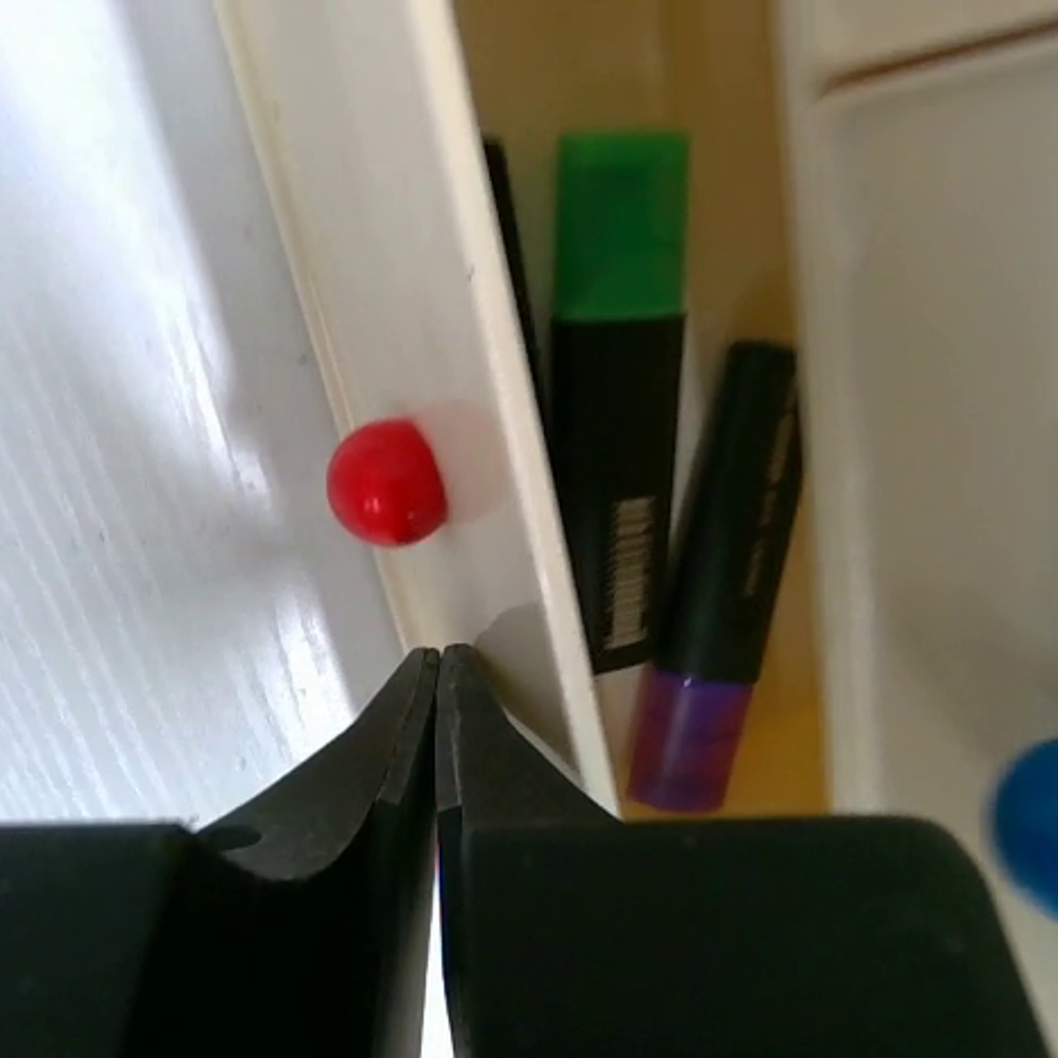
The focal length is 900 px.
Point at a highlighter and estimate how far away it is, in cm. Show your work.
Location: (710, 640)
Opposite edges: (677, 566), (776, 591)
Apparent size = √((776 − 677)² + (591 − 566)²) = 102 px
True size ≈ 2.3 cm
Distance = focal length × true size / apparent size = 900 × 2.3 / 102 = 20.3 cm
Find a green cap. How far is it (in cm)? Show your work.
Location: (619, 180)
Opposite edges: (618, 317), (624, 131)
Apparent size = √((624 − 618)² + (317 − 131)²) = 186 px
True size ≈ 3.1 cm
Distance = focal length × true size / apparent size = 900 × 3.1 / 186 = 15.0 cm
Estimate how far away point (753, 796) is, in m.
0.199
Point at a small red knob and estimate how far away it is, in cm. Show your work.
Location: (384, 476)
Opposite edges: (363, 426), (403, 544)
Apparent size = √((403 − 363)² + (544 − 426)²) = 125 px
True size ≈ 1.8 cm
Distance = focal length × true size / apparent size = 900 × 1.8 / 125 = 13.0 cm
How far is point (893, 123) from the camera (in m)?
0.087
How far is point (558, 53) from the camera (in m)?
0.156
